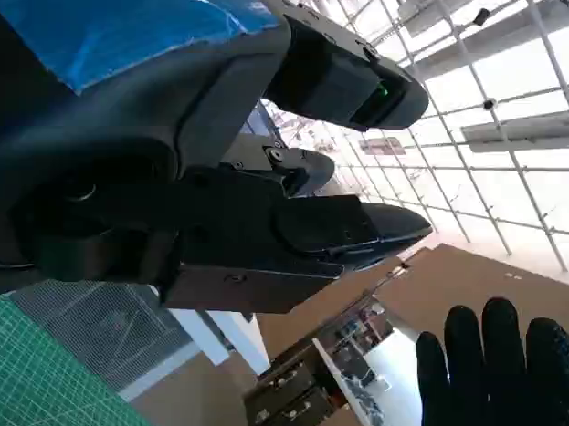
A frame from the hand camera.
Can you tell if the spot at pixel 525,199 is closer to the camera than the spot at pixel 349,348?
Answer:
yes
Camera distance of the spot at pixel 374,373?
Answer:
approx. 2.79 metres
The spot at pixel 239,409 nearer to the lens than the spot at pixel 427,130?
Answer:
yes
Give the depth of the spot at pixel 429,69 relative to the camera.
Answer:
approx. 2.86 metres
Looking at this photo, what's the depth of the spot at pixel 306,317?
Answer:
approx. 3.55 metres
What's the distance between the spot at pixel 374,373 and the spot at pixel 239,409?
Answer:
approx. 1.10 metres
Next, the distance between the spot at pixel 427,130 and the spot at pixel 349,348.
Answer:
approx. 2.12 metres
